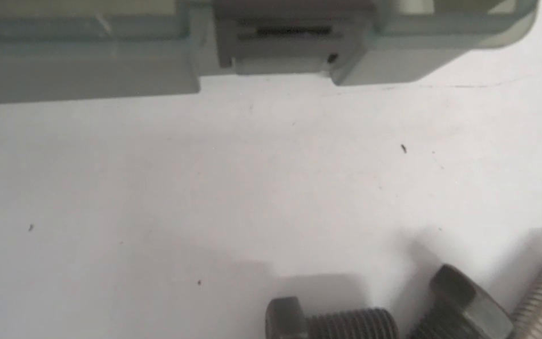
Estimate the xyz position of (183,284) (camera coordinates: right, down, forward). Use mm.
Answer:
(-24, 30, 112)

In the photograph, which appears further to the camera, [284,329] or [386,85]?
[386,85]

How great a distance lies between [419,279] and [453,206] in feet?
0.079

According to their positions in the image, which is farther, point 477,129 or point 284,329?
point 477,129

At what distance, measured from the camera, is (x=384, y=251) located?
11.7cm

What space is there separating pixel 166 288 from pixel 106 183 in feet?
0.107

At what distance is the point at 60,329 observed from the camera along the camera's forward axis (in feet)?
0.357

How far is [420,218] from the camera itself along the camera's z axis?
119mm

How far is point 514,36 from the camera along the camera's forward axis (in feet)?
0.248

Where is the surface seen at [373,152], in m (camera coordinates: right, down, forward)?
(0.032, -0.005, 0.119)

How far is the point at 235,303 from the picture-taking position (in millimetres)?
113

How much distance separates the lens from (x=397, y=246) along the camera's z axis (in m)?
0.118

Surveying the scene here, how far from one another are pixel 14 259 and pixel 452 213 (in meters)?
0.128

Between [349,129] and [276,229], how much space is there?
36 mm

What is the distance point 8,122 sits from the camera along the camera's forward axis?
11.1cm

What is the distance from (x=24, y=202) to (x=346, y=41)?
0.096 metres

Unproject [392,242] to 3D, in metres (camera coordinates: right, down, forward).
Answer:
(0.038, 0.021, 0.118)

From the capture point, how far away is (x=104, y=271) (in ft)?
0.363

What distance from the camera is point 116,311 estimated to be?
0.110 meters
